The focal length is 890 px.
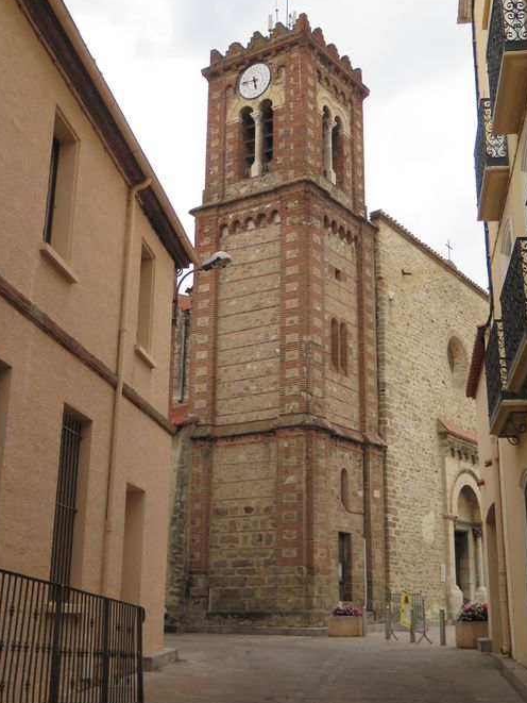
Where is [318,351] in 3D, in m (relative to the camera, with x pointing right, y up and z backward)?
(1.60, 0.00, -25.80)

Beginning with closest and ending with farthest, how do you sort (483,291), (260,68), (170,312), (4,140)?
(4,140) < (170,312) < (260,68) < (483,291)

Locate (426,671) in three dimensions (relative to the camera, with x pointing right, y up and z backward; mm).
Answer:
(2455, -4805, -13394)

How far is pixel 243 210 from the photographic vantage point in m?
28.1

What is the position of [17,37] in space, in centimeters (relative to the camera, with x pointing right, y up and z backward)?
(-233, 297, -841)

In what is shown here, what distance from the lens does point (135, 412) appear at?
1224 centimetres

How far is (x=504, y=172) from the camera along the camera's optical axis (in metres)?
11.4

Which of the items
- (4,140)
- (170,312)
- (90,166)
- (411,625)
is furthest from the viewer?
(411,625)

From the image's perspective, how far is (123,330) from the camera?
11394 mm

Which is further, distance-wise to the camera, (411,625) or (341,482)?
(341,482)

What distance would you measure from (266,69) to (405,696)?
78.1 feet

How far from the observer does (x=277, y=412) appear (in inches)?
994

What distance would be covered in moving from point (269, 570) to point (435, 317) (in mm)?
13032

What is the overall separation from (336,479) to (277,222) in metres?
8.02

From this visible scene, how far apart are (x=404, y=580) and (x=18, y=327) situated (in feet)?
69.7

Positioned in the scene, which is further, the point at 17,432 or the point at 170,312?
the point at 170,312

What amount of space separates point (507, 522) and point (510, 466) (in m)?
0.97

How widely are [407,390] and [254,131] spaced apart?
10270 millimetres

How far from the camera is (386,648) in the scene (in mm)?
18549

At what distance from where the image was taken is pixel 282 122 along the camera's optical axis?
28.9 m

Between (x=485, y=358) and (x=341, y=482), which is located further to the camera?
(x=341, y=482)

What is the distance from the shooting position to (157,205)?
12.8 metres

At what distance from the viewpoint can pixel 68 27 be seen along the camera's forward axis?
9082 mm
